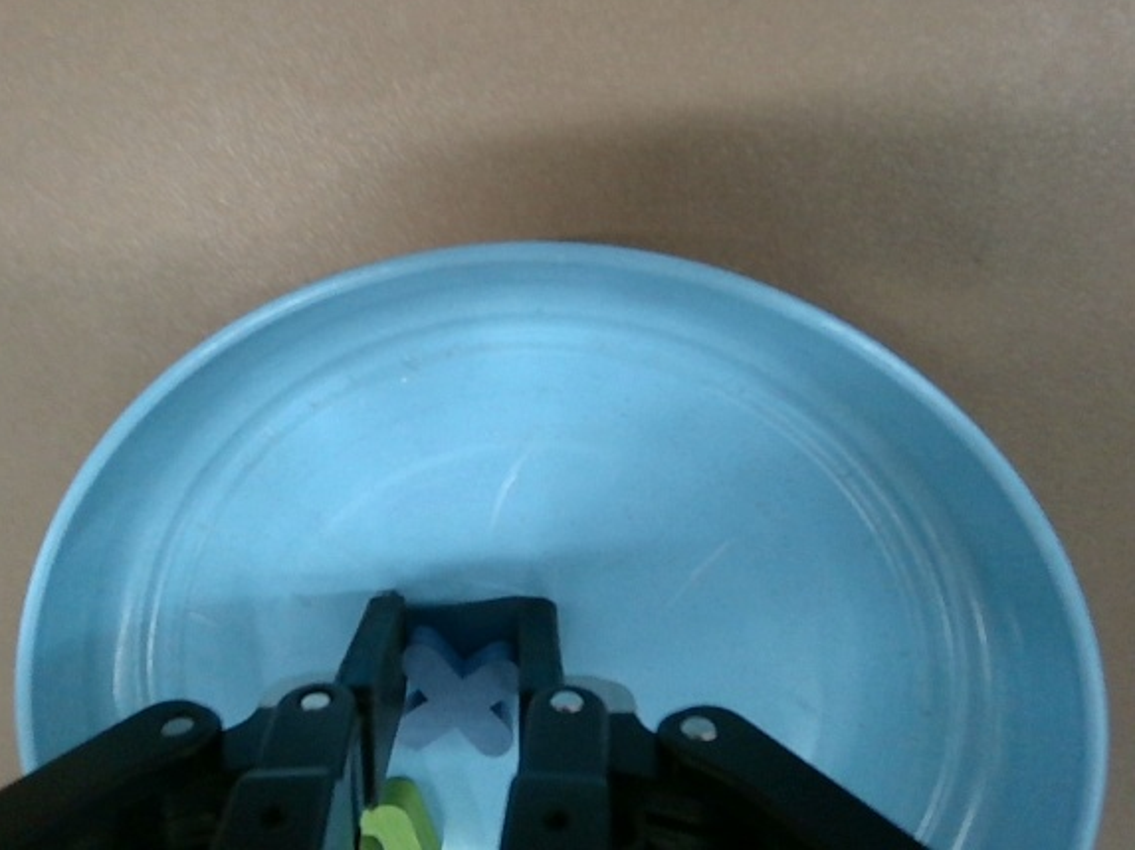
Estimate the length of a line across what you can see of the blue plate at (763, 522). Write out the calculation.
True size ≈ 17.0 cm
Opposite edges: (73, 486), (1070, 573)
Apparent size = sqrt((1070 - 73)^2 + (573 - 486)^2) = 1001 px
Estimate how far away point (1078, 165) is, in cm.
13.6
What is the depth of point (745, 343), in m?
0.132
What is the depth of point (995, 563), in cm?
13.4
